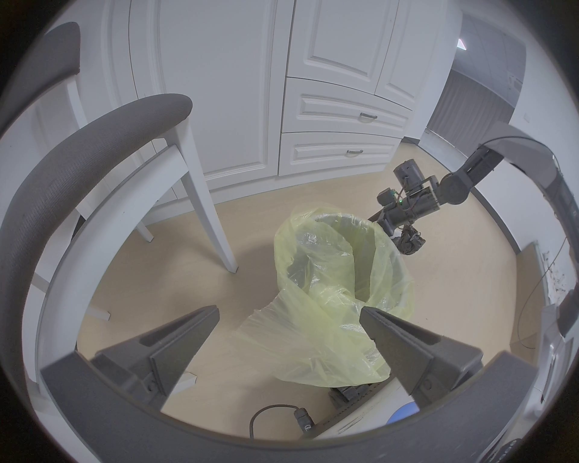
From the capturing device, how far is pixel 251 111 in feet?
1.262

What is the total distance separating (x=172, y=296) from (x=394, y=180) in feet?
4.304

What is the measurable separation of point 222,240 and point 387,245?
1.101ft

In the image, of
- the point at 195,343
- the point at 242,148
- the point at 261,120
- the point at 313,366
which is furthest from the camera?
the point at 242,148

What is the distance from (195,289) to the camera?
1.324ft

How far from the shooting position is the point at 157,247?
463 millimetres

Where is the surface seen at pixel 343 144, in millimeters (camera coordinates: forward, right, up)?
(626, 246, 390)

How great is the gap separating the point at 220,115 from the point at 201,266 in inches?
17.94

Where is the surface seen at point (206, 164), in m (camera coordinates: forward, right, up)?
(0.453, -0.273, 0.219)

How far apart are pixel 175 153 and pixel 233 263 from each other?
0.328 m

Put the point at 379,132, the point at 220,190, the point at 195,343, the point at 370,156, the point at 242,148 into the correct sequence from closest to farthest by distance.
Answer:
the point at 195,343, the point at 242,148, the point at 220,190, the point at 379,132, the point at 370,156

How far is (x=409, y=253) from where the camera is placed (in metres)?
0.462

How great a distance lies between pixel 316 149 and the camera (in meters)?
0.596

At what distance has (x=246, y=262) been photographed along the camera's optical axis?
1.567ft

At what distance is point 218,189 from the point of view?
0.555 meters

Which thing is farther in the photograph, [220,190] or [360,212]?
[360,212]

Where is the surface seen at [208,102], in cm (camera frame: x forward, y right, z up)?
(31.1, -21.4, 34.4)

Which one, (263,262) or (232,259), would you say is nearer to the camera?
(232,259)

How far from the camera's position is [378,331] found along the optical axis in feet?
0.225

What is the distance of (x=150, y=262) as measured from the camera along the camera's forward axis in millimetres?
425

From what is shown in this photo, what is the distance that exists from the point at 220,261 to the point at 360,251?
1.323ft

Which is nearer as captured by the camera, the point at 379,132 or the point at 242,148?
the point at 242,148

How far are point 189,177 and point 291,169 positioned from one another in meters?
0.507
